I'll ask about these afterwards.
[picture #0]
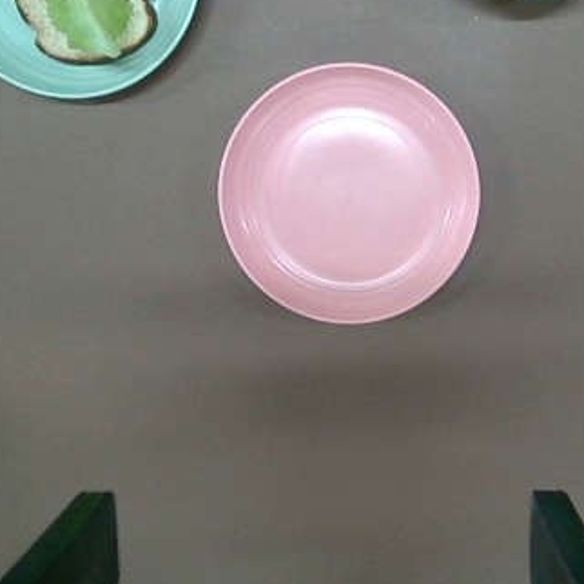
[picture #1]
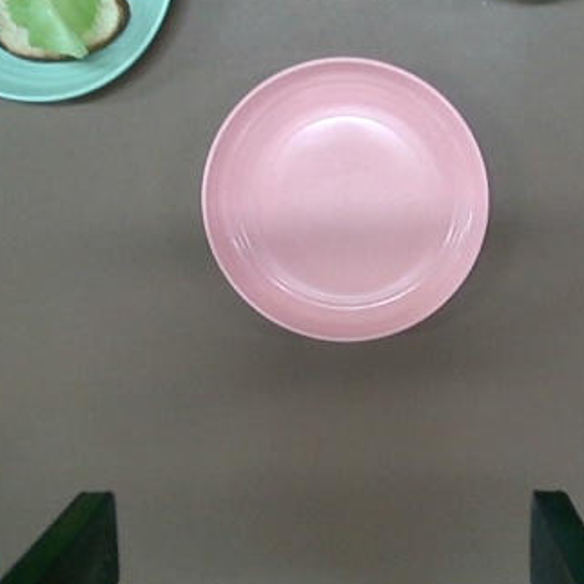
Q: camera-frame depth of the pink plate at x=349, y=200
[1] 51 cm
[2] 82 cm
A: 1
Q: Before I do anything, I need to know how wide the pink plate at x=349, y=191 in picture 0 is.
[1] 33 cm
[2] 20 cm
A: 2
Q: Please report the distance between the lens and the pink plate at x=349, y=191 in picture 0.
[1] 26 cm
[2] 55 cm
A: 2
